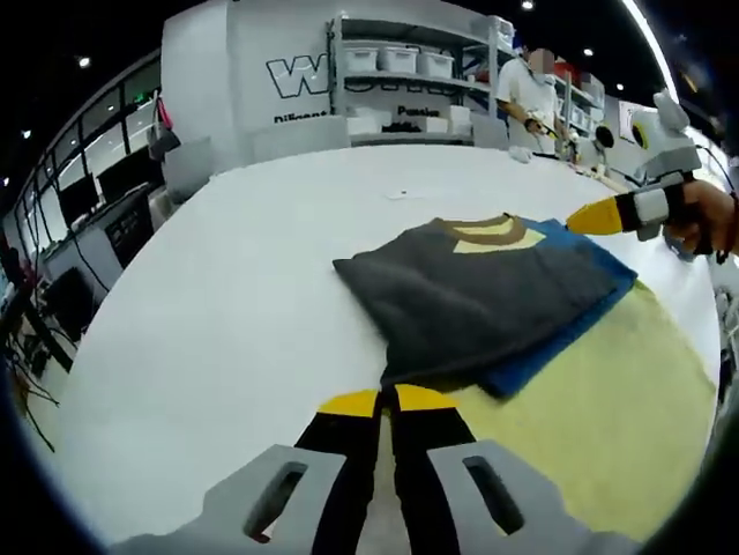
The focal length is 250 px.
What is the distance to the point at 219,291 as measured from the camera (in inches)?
7.74

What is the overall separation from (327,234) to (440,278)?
0.142m

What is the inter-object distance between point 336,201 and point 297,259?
6.27 inches

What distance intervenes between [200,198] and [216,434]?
1.951 feet

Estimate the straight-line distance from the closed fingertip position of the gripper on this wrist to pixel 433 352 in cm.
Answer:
3.9

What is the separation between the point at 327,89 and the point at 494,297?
2635mm

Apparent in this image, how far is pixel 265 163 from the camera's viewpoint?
0.733m

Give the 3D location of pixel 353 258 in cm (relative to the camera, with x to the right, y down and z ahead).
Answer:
(-2.0, -1.8, 23.1)

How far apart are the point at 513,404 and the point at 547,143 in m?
1.605

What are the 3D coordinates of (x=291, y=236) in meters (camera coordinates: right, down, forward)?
(-0.099, -0.048, 0.275)

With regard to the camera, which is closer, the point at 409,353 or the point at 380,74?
the point at 409,353

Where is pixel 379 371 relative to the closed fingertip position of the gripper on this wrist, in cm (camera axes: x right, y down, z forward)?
(0.5, 0.6, 1.4)

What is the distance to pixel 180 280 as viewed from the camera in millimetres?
212

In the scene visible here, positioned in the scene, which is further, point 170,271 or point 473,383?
point 170,271

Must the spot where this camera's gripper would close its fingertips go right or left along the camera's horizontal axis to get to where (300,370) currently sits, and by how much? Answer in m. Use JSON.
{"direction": "left", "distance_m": 0.043}

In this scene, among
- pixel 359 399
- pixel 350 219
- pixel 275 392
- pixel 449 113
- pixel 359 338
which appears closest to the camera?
pixel 359 399

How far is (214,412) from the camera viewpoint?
0.354ft

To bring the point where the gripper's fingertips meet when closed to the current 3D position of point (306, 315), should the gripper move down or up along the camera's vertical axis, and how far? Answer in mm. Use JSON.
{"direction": "up", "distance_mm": 22}

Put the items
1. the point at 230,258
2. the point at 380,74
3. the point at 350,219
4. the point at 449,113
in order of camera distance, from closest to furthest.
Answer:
the point at 230,258 < the point at 350,219 < the point at 380,74 < the point at 449,113

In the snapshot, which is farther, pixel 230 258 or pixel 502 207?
pixel 502 207

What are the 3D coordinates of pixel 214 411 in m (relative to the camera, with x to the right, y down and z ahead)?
(-0.098, 0.081, 0.109)

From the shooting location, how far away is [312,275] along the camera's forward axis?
0.214 meters

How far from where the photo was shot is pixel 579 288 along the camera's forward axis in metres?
0.182

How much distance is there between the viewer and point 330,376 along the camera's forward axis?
13.6 centimetres

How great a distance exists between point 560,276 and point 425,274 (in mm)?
147

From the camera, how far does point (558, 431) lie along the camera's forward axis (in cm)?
9.2

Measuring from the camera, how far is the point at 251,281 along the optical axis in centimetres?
20.8
